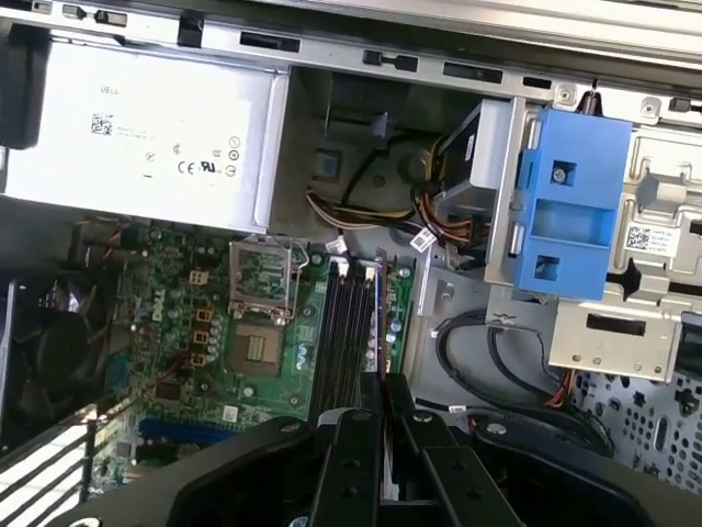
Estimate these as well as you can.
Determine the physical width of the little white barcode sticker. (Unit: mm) Approximately 14 millimetres.
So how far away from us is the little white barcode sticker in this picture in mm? Approximately 205 millimetres.
